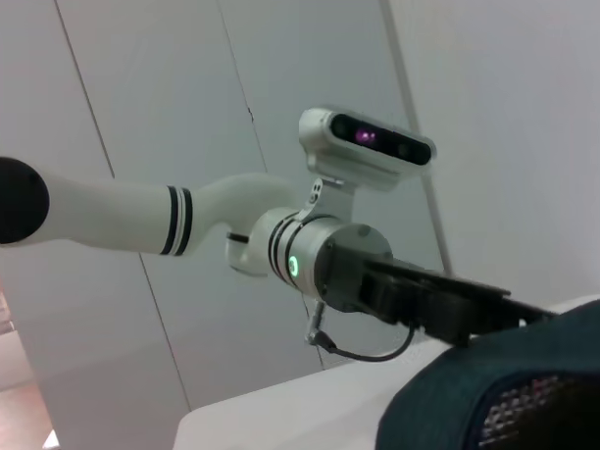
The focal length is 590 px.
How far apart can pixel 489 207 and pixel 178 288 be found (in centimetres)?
74.0

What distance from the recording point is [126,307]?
1418mm

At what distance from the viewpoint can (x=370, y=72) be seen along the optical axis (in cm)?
123.3

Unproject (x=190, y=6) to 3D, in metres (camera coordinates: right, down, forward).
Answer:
(-0.224, -0.449, 1.229)

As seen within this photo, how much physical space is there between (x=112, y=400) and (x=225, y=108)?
776 millimetres

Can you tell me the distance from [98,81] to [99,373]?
69.6 centimetres

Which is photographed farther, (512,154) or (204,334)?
(204,334)

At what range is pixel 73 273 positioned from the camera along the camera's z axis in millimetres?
1406

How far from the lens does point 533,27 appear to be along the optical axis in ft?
2.411

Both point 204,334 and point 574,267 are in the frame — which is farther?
point 204,334

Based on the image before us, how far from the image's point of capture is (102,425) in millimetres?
1501

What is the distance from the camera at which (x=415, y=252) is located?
132.3 cm

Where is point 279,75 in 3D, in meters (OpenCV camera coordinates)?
(-0.042, -0.313, 1.248)

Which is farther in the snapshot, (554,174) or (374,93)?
(374,93)

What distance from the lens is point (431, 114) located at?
113.1 centimetres

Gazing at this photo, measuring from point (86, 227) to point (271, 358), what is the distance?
100.4 cm

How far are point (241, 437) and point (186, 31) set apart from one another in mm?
879

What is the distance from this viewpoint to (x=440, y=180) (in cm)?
119.0

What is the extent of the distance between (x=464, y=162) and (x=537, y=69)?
0.320m

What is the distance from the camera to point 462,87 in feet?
3.218

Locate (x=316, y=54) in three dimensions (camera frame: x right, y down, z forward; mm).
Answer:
(34, -354, 1234)
